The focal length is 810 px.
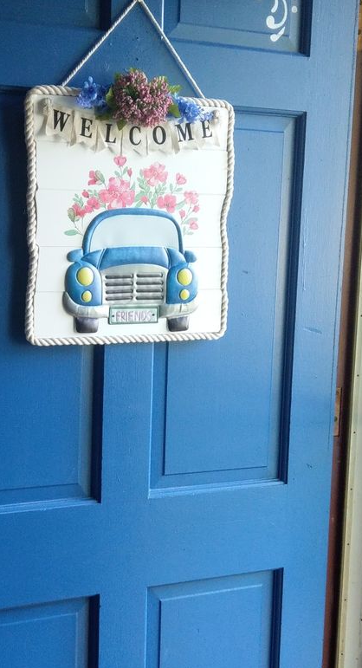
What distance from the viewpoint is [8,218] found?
144 cm

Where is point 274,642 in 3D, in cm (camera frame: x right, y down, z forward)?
(20, 67, 174)

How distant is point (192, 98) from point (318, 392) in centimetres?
66

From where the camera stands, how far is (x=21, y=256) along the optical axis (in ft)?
4.80

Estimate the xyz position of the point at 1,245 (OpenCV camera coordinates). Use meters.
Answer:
(-0.32, -0.16, 1.45)

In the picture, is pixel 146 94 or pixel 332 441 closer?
pixel 146 94

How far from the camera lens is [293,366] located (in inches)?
66.6

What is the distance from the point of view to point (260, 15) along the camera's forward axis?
1610 millimetres

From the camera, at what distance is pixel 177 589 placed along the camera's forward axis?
1.65 metres

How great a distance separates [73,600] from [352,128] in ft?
3.71

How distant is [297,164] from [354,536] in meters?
0.82

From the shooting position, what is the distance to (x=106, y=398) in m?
1.53

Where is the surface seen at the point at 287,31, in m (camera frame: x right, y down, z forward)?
(0.21, -0.60, 1.64)

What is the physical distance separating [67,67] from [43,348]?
1.66 feet

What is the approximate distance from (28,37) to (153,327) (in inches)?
22.2

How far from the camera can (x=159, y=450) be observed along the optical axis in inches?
63.4

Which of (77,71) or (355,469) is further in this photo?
(355,469)

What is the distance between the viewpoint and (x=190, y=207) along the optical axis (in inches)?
61.7

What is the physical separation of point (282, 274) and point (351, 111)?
36 cm

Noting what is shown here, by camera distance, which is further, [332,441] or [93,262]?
[332,441]

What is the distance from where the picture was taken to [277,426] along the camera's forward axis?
5.64 feet
